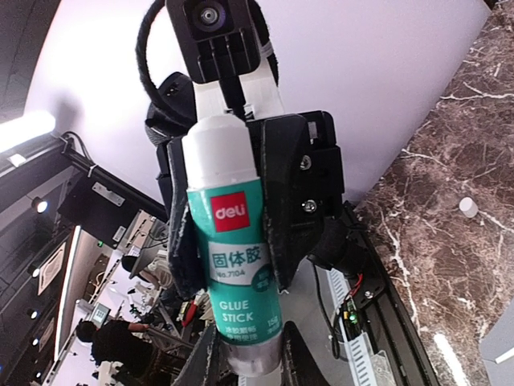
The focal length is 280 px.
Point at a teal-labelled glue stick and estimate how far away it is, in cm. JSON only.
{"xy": [226, 188], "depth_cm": 7.7}
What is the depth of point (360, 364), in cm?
35.7
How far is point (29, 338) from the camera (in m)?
3.191
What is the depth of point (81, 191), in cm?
75.5
